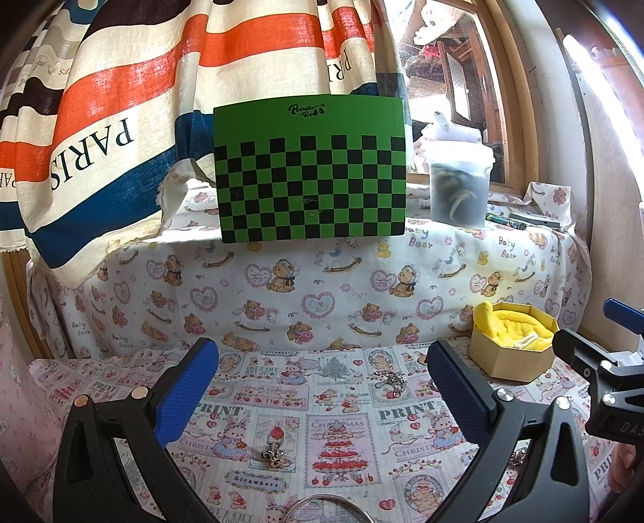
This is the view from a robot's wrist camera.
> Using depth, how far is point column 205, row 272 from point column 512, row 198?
About 507 millimeters.
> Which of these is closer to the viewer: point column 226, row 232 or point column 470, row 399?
Point column 470, row 399.
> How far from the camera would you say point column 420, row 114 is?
About 445 millimeters.
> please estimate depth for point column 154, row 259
About 245 millimeters.
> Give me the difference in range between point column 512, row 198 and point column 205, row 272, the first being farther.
About 91 millimeters.
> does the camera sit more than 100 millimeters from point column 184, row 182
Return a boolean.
True
